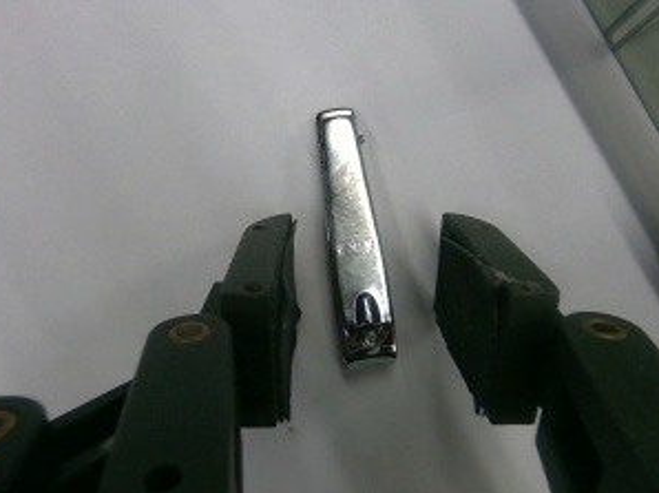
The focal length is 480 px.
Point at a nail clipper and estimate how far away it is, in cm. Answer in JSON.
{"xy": [357, 237], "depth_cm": 10.7}
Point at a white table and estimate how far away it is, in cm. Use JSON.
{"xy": [65, 133], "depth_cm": 11.2}
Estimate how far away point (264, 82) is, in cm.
11.2
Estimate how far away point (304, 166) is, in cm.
11.2
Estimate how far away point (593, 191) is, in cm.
11.2
